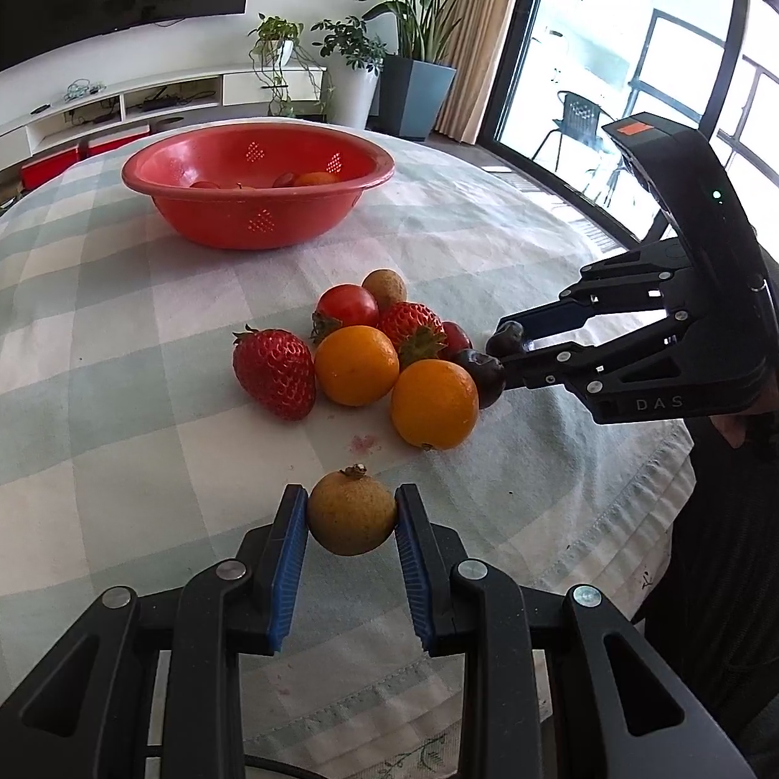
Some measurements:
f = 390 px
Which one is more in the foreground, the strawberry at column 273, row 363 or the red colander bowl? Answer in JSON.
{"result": "strawberry"}
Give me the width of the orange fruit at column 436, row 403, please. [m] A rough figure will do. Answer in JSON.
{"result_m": 0.04}
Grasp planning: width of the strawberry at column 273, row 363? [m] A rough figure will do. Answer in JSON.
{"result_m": 0.03}
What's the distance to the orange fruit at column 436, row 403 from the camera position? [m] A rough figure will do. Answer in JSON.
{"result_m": 0.15}
